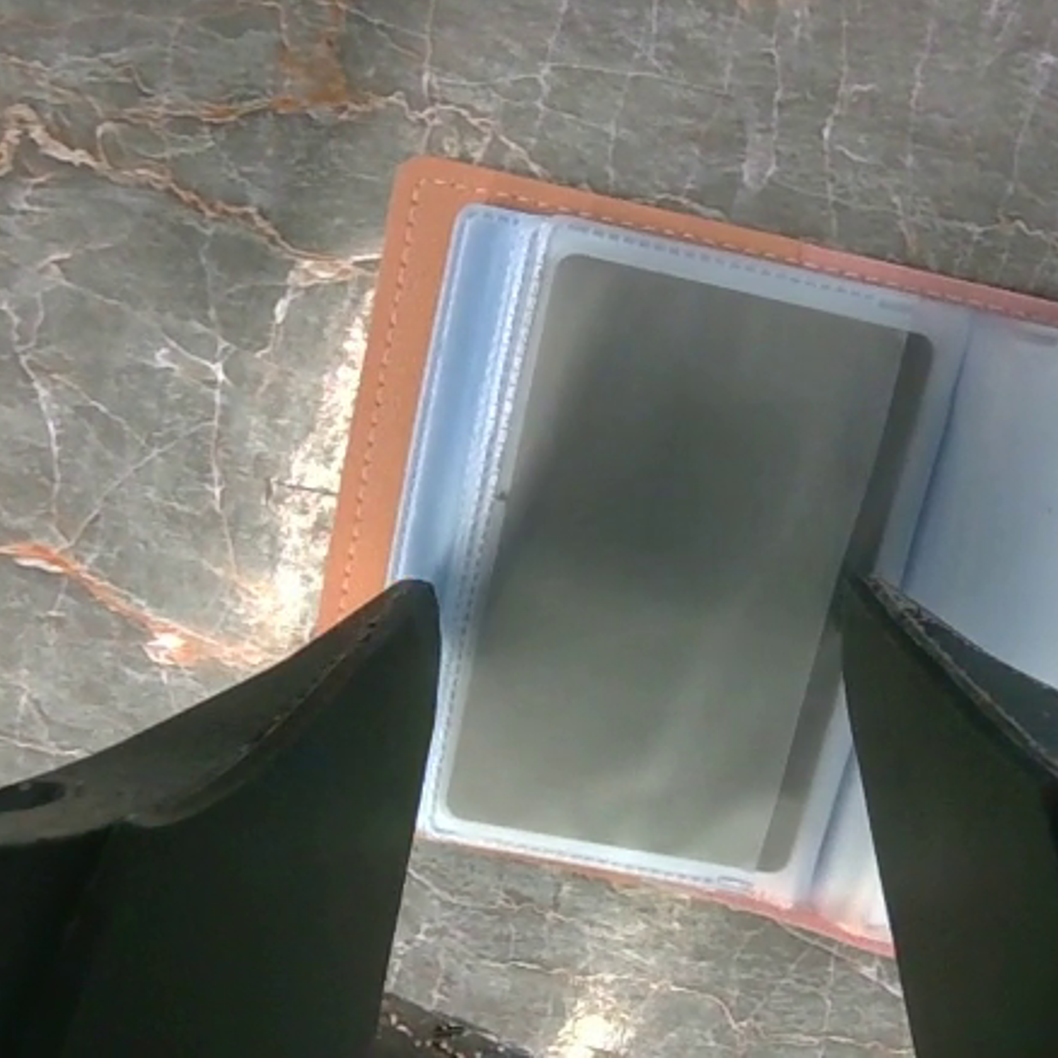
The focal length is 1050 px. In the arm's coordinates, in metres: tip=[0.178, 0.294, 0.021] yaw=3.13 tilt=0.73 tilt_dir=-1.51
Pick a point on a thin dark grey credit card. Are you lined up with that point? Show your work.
Thin dark grey credit card: at (716, 404)
Spot straight below the gripper: (644, 592)
Error right in the picture ~ 0.011 m
Error up in the picture ~ 0.027 m
Picture right, in the arm's axes = (cos(yaw), sin(yaw)) = (cos(3.13), sin(3.13)) = (-1.000, 0.012)
Picture up, in the arm's axes = (-sin(yaw), cos(yaw)) = (-0.012, -1.000)
Move = error right * picture right + error up * picture up = 0.011 * (-1.000, 0.012) + 0.027 * (-0.012, -1.000) = (-0.011, -0.027) m
Target = tip + move = (0.178, 0.294) + (-0.011, -0.027) = (0.167, 0.267) m
Length of the move = sqrt((-0.011)**2 + (-0.027)**2) = 0.029 m
Lined up (within 0.02 m)? 0.029 >= 0.02, so no
